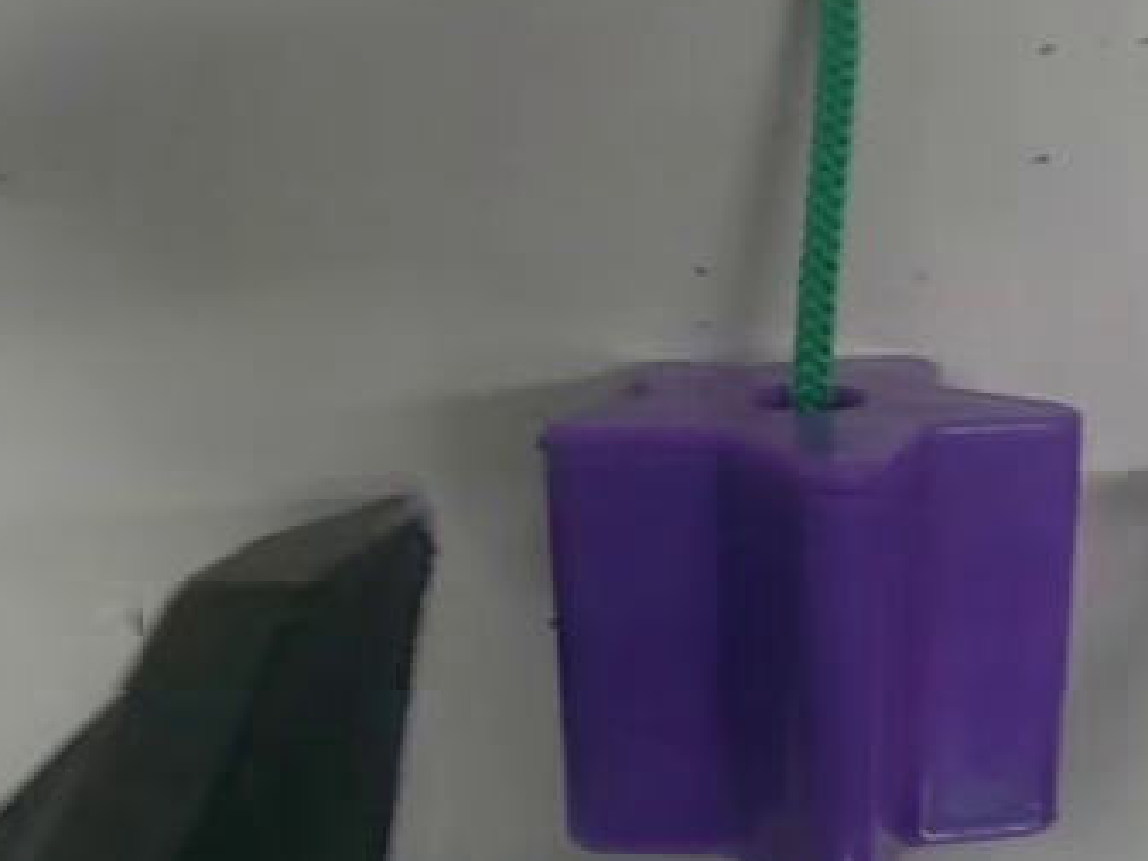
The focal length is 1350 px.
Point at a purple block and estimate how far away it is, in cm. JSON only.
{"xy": [814, 603], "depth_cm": 8.0}
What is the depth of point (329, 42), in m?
0.099
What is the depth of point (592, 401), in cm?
10.5
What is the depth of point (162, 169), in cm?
10.0
